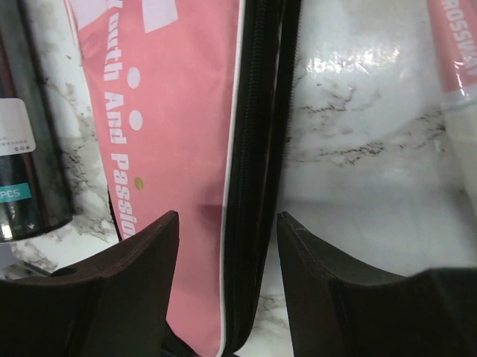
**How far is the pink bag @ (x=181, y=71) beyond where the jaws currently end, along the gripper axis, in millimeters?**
Approx. 57 mm

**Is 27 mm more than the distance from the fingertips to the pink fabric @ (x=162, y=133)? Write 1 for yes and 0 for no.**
0

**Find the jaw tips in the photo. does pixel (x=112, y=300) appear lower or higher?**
Lower

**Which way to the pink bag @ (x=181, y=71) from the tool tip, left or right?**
Left

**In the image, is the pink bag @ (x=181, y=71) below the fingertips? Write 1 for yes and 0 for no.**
0

